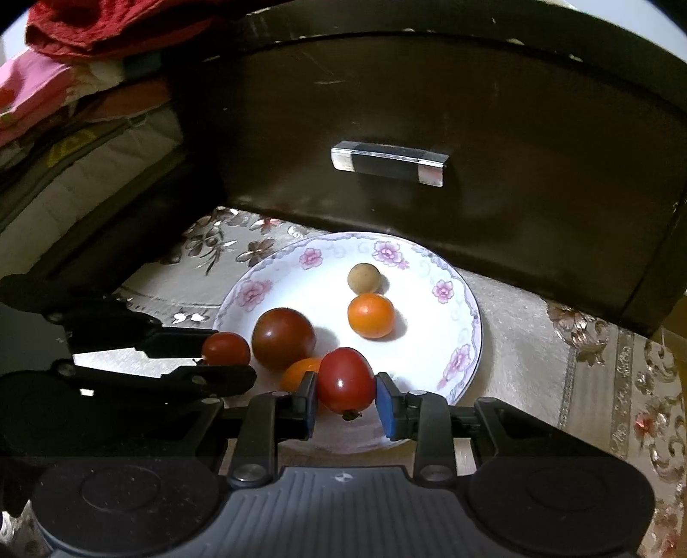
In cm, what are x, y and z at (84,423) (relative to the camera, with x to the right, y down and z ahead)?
(-8.0, 3.7, 6.8)

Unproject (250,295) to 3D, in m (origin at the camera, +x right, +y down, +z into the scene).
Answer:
(-0.073, -0.006, 0.239)

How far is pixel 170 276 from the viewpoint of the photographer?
0.989 feet

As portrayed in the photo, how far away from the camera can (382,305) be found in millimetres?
207

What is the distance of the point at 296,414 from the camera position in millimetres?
97

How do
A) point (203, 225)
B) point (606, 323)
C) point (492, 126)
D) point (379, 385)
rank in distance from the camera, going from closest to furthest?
1. point (379, 385)
2. point (492, 126)
3. point (606, 323)
4. point (203, 225)

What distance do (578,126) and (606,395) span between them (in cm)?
18.4

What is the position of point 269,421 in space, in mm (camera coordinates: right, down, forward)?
(-20, 31, 78)

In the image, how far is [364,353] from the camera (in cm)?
21.5

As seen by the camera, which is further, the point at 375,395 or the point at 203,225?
the point at 203,225

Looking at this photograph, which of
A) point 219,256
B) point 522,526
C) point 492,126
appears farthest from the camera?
point 219,256

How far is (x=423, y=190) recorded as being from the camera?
232 millimetres

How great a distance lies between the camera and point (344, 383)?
130 millimetres

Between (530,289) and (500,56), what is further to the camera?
(530,289)

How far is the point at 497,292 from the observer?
23.5 cm

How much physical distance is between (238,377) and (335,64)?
0.222m

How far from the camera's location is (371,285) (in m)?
0.237

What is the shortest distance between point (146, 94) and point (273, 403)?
378 millimetres

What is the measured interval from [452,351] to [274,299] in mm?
140

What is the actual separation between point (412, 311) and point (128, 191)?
34.2 cm

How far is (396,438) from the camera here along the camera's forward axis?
0.096 metres

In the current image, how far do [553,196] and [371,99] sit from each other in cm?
14.6

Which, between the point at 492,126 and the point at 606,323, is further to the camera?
the point at 606,323
